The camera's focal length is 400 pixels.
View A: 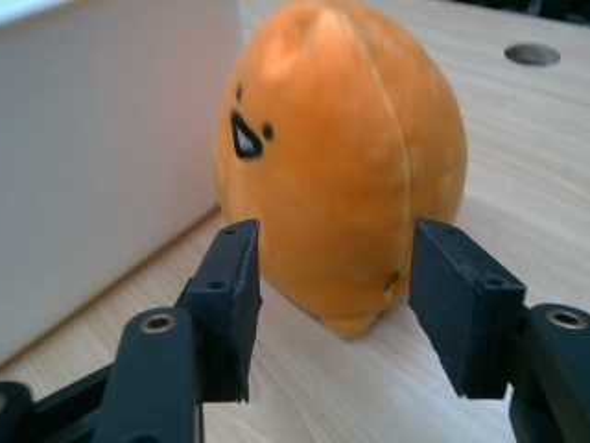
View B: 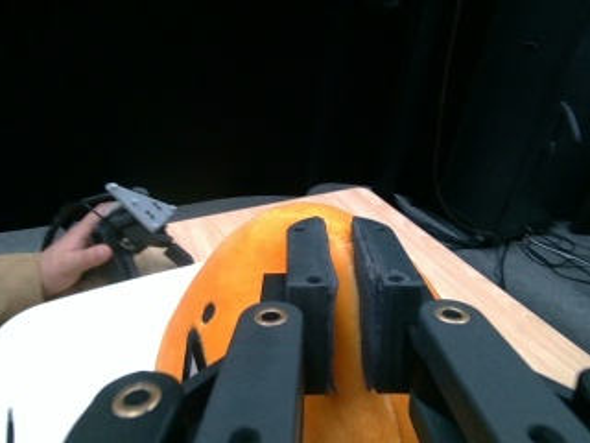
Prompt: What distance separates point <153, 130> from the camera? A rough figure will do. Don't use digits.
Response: one hundred forty centimetres

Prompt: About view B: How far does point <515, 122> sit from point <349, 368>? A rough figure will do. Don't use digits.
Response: one hundred sixty-nine centimetres

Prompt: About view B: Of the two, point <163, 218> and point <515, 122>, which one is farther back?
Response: point <515, 122>

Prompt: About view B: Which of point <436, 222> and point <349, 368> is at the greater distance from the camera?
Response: point <436, 222>

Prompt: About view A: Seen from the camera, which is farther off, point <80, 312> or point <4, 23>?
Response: point <80, 312>

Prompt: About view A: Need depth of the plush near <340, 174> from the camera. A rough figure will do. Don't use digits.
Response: fourteen centimetres

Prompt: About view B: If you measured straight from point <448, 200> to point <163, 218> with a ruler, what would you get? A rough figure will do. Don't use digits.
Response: one hundred fifty-eight centimetres

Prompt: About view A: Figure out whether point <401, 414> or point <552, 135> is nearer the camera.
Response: point <401, 414>

